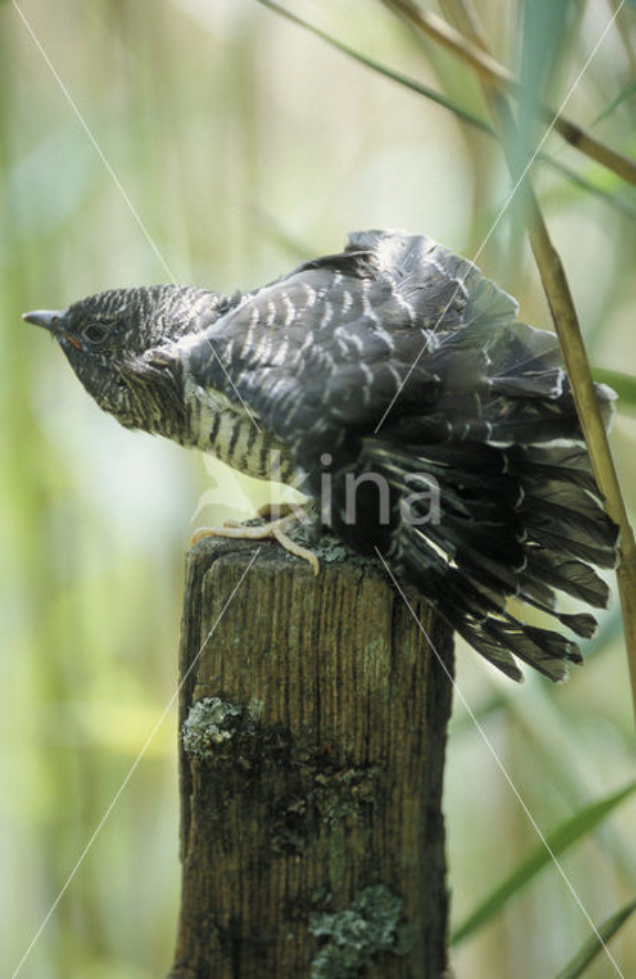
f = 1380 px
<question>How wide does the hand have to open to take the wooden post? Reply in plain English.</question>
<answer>A gripper closing on the wooden post needs an opening of about 3.5 inches.</answer>
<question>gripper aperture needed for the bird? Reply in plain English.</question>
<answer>The width across the bird works out to 4.5 inches.</answer>
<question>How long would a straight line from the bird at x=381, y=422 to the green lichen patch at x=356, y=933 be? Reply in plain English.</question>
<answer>The straight-line distance between the bird at x=381, y=422 and the green lichen patch at x=356, y=933 is 6.8 inches.</answer>
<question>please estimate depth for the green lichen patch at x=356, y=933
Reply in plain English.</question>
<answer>The green lichen patch at x=356, y=933 is at a depth of 18.3 inches.</answer>
